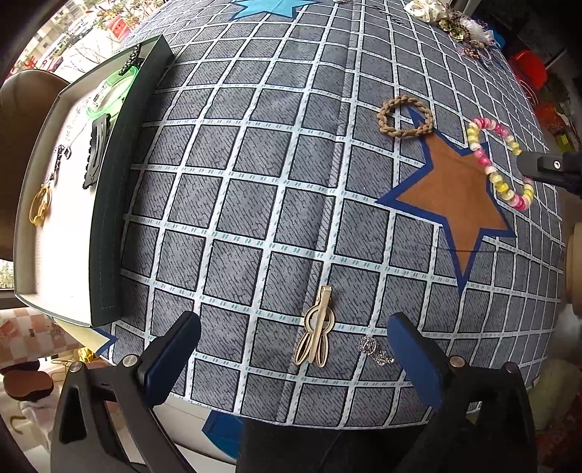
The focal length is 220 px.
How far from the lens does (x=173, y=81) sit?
17.3cm

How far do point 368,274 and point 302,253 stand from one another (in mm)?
48

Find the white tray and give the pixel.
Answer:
[58,233]

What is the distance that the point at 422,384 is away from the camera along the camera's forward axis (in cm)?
6.2

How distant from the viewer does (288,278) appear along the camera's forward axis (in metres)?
0.15

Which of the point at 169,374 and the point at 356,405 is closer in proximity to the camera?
the point at 169,374

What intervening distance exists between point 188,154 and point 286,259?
119mm

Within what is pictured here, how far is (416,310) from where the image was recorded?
0.473ft

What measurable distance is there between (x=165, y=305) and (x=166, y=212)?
0.236ft

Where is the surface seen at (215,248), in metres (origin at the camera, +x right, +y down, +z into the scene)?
(-0.055, 0.000, 0.152)

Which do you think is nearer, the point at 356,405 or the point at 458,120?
the point at 356,405

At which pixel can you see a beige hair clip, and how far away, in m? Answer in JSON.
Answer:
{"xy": [317, 329], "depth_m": 0.144}

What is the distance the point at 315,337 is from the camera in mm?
144

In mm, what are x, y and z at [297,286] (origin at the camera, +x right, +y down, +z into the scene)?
(2, 25, 148)

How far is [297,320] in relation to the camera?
146 mm

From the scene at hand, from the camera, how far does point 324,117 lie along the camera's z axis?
0.16 metres

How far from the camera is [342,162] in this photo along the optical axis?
0.512 feet

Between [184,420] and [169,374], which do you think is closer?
[169,374]

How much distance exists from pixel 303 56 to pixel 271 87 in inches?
2.43

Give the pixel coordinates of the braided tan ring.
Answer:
(405, 117)
